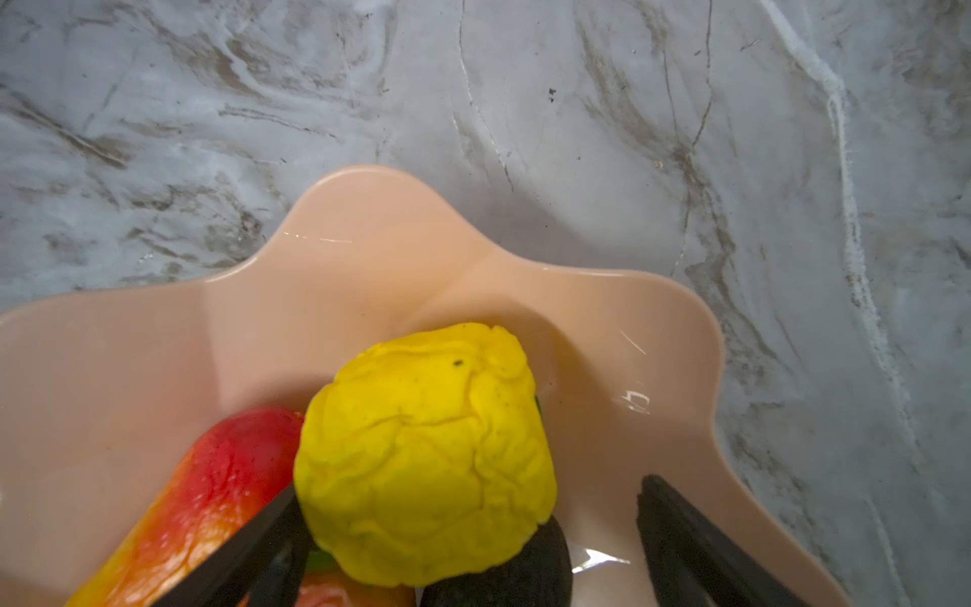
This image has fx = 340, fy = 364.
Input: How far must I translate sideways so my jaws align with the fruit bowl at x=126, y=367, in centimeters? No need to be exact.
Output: I'd say 10 centimeters left.
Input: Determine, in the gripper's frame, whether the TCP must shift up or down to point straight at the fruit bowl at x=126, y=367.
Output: You'd move up.
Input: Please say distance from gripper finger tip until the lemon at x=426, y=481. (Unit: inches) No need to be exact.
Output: Close to 1 inch.
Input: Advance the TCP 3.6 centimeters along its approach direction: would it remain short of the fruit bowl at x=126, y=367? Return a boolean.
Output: false
